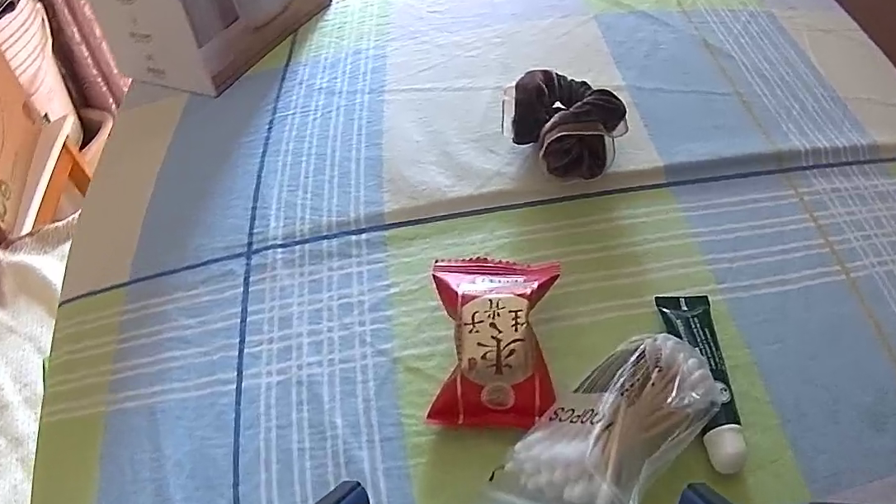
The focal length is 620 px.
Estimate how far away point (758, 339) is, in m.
0.249
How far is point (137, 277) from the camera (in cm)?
27.7
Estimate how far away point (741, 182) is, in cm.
29.9
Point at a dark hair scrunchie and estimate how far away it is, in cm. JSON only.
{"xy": [571, 117], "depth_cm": 26.5}
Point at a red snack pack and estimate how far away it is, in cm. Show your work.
Pixel: (497, 385)
Opposite edges: (489, 426), (496, 261)
Size in the image = √((496 − 489)² + (426 − 261)²) = 165 px
True size ≈ 6.5 cm
Depth = focal length × true size ÷ size in the image = 620 × 6.5 ÷ 165 = 24.4 cm
